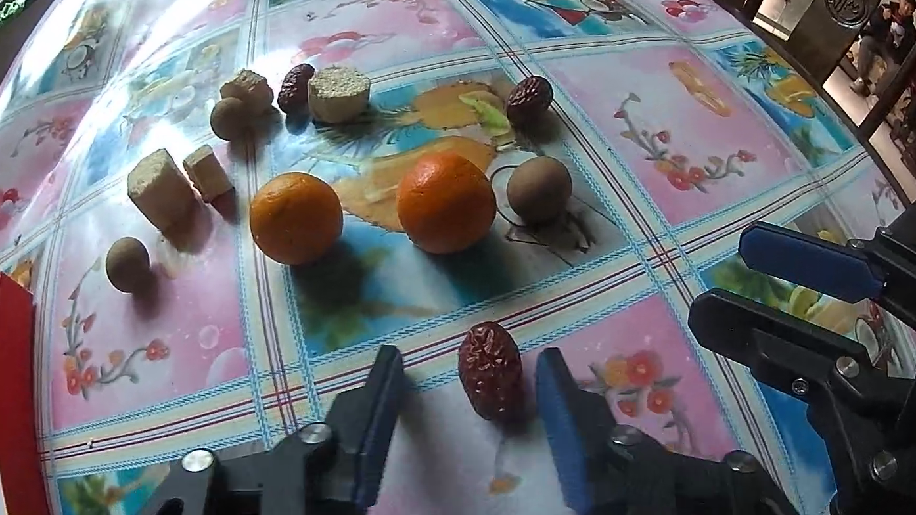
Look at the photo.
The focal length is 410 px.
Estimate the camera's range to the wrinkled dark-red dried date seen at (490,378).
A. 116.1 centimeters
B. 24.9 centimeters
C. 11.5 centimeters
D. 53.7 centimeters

C.

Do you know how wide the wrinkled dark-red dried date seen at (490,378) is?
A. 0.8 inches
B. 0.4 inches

A.

